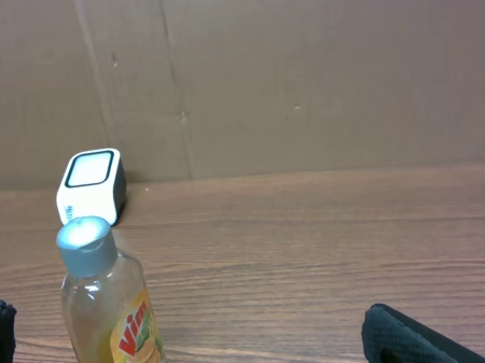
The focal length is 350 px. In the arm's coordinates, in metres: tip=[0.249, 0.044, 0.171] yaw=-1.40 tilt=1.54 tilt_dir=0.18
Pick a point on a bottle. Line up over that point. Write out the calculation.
Bottle: pixel (107, 305)
Spot straight below the gripper: below the picture
Error right in the picture ≈ -0.063 m
Error up in the picture ≈ 0.083 m
Picture right, in the arm's axes = (cos(yaw), sin(yaw)) = (cos(-1.40), sin(-1.40)) = (0.170, -0.985)
Picture up, in the arm's axes = (-sin(yaw), cos(yaw)) = (0.985, 0.170)
Move = error right · picture right + error up · picture up = -0.063 · (0.170, -0.985) + 0.083 · (0.985, 0.170) = (0.071, 0.076) m
Target = tip + move = (0.249, 0.044) + (0.071, 0.076) = (0.320, 0.120) m
Distance to move = √(0.071² + 0.076²) = 0.104 m
Lined up before moving (within 0.02 m)? 0.104 ≥ 0.02, so no
